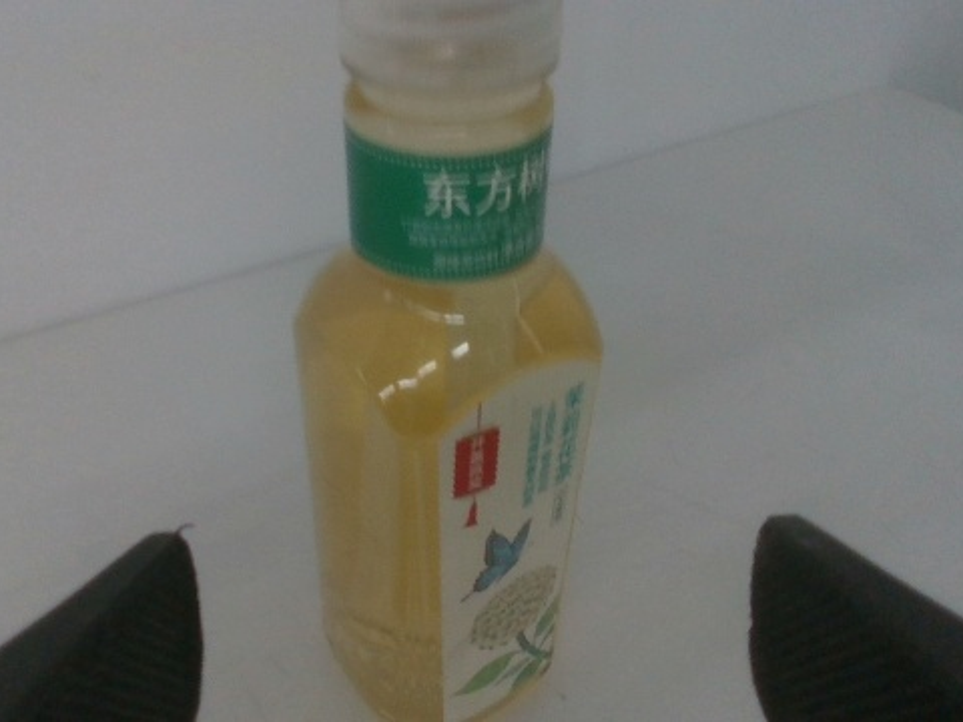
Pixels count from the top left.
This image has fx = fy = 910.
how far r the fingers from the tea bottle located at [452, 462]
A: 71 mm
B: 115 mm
A
